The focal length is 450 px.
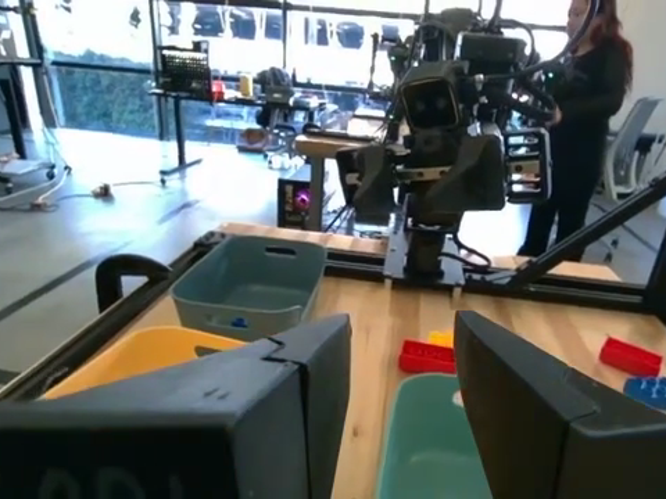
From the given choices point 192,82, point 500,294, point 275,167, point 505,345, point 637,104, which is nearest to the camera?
point 505,345

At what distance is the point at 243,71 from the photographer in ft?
12.732

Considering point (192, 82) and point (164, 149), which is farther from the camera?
point (164, 149)

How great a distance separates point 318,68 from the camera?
3835 millimetres

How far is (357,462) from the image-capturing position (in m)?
0.382

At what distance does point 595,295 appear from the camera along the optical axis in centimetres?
66.5

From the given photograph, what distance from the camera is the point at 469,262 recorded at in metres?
0.689

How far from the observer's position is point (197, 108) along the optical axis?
4158 millimetres

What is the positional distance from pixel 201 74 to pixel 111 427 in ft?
13.176

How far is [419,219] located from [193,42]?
3628 mm

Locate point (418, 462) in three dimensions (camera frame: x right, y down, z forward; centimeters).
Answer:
(7.3, 18.1, 37.5)

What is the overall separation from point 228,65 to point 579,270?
384.1 cm

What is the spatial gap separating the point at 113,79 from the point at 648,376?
4.571 metres

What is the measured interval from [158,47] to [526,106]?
3.881m

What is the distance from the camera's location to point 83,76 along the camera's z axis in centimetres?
410.1

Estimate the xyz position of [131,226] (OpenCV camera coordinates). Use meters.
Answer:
(-1.259, -0.143, 2.891)

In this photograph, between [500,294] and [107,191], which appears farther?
[107,191]

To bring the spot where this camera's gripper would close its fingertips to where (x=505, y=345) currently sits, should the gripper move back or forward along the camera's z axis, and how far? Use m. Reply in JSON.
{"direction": "back", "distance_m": 0.028}

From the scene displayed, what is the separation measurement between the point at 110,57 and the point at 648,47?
173.01 inches

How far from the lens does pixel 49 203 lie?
3.165 metres

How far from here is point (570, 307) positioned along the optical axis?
657 millimetres

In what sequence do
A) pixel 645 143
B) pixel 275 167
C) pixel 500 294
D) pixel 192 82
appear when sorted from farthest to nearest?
1. pixel 275 167
2. pixel 192 82
3. pixel 645 143
4. pixel 500 294

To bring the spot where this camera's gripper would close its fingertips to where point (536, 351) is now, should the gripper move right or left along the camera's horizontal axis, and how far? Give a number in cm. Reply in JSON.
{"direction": "right", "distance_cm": 2.0}

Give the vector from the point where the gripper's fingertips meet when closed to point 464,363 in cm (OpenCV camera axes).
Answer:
(1.1, 0.4, -1.5)

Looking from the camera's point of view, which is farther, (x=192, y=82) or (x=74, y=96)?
(x=74, y=96)

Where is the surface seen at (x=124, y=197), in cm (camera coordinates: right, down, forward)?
(-152.5, -38.1, 338.9)

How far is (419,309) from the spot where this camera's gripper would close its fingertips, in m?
0.539
